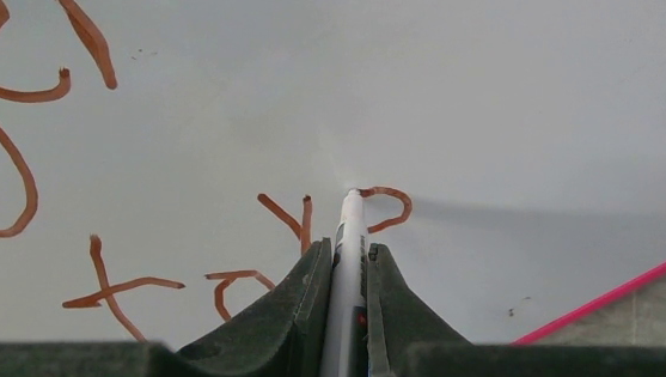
What's the camera's distance to the white marker seen at column 348, row 224 (cm)? A rough figure will do. Format: JSON

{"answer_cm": 16}

From the camera's point of view, which is nearer: point column 340, row 244 or point column 591, row 198? Format: JSON

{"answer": "point column 340, row 244"}

how far apart point column 226, row 280 and the white marker seen at column 348, row 224
Give it in cm. A rough figure will do. Format: JSON

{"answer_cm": 7}

